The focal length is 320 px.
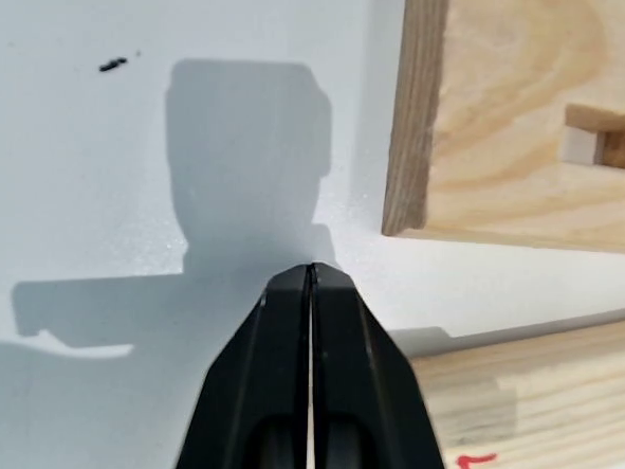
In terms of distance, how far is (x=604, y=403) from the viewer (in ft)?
0.354

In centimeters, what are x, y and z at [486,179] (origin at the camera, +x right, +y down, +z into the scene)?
(4.6, -1.4, 8.6)

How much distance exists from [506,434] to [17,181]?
0.171 metres

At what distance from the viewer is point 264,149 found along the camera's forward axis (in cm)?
10.2

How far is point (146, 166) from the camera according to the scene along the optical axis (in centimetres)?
9.8

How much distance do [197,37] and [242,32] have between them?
0.52 inches

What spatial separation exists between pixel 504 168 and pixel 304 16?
0.073m

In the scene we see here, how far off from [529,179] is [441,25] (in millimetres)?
46

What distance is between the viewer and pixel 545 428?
105 mm

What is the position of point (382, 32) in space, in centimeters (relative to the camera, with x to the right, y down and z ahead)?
(2.2, -6.3, 10.4)

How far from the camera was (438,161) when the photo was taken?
0.273ft

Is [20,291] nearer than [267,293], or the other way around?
[267,293]

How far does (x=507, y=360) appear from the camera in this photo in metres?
0.105

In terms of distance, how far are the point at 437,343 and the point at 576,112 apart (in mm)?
82

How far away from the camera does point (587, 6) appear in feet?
0.290

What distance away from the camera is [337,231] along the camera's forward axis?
106 millimetres

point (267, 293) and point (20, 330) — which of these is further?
point (20, 330)

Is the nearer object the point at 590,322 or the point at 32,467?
the point at 32,467

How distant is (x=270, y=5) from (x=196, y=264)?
81 millimetres

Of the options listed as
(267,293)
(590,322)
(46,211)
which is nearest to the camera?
(267,293)

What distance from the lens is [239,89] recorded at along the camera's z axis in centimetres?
10.0

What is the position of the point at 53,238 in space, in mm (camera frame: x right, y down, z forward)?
(-78, 1, 96)

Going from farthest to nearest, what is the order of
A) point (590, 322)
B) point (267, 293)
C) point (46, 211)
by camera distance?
1. point (590, 322)
2. point (46, 211)
3. point (267, 293)
